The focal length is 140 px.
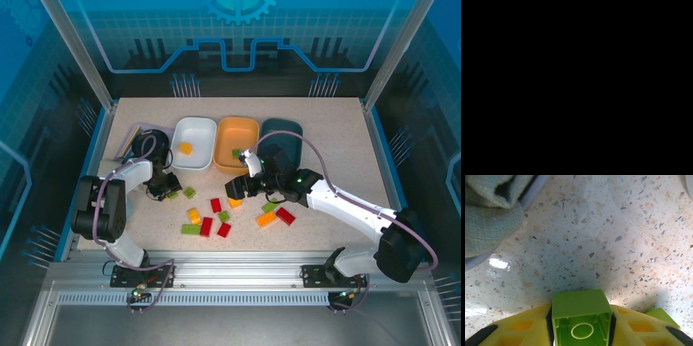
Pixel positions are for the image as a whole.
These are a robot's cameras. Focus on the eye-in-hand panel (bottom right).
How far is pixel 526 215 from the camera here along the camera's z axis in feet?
0.23

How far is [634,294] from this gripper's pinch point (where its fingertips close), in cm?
4.2

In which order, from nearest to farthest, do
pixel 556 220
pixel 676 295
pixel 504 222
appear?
pixel 504 222 < pixel 556 220 < pixel 676 295

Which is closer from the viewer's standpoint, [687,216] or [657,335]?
[657,335]

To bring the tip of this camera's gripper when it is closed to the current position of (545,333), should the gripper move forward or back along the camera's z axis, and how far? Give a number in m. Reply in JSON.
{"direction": "back", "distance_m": 0.026}

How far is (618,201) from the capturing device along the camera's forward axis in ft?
0.24

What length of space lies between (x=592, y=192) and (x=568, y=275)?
0.161 ft

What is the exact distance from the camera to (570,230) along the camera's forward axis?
0.08 metres

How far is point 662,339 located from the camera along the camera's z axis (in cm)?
5.6

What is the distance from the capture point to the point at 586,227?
76 millimetres

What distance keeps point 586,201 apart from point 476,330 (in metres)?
0.11

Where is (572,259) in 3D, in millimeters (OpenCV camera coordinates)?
(-4, 0, 83)

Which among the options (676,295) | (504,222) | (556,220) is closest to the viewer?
(504,222)

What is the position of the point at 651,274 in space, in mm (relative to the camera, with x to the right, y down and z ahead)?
(51, 10, 97)

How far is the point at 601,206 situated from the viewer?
0.239 feet

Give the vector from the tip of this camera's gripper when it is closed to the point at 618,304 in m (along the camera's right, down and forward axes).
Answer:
(0.028, -0.001, 0.011)

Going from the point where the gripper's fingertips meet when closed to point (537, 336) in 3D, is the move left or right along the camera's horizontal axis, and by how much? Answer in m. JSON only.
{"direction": "left", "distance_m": 0.018}

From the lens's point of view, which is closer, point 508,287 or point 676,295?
point 508,287

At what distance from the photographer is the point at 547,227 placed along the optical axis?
2.87 inches

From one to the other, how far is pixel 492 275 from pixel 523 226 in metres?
0.04

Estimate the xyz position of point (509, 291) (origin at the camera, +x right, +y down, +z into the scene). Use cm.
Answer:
(-4.3, 1.9, 8.5)

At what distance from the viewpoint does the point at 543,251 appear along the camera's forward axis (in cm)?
7.8

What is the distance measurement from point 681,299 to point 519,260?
128mm

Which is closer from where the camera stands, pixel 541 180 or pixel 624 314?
pixel 541 180

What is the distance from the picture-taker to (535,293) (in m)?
0.09

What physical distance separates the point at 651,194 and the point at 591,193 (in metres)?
0.03

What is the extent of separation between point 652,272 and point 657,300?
0.03m
